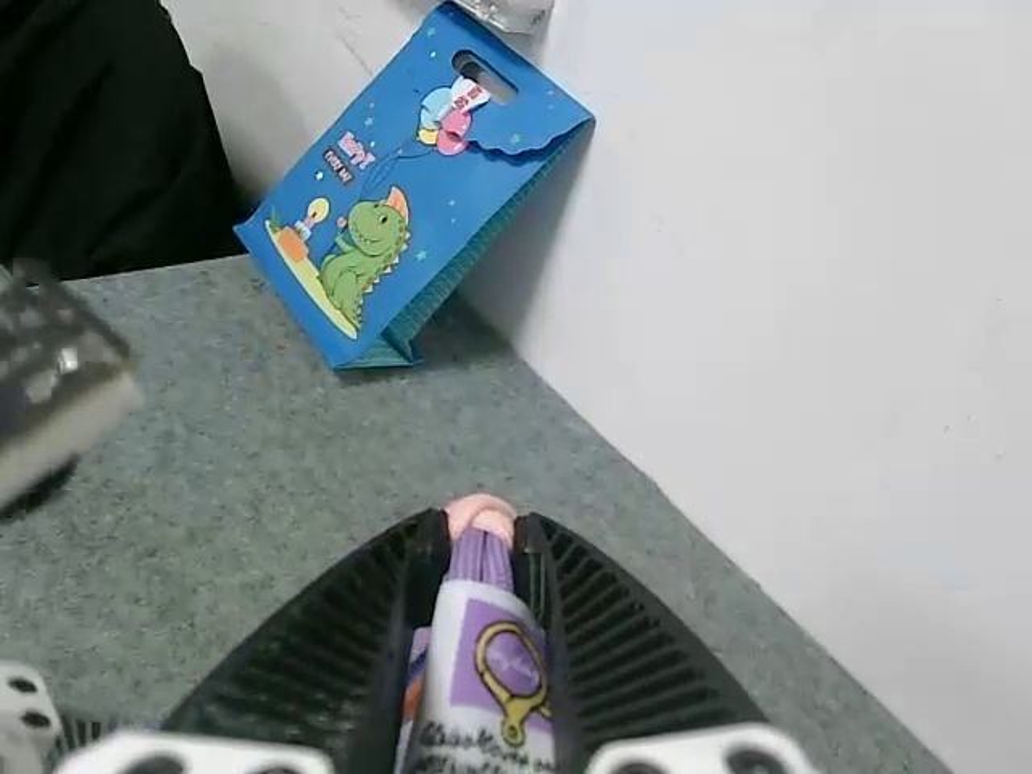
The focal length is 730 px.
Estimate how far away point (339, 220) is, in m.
0.59
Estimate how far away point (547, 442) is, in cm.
57.0
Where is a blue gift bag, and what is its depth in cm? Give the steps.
Location: (374, 226)
Edge pixels: (300, 324), (532, 66)
Size in the image = sqrt((532 - 300)^2 + (324 - 66)^2) = 347 px
Real size ≈ 26.8 cm
Distance from the camera = focal length * real size / size in the image = 730 * 26.8 / 347 = 56.4 cm
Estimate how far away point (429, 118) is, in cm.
57.5
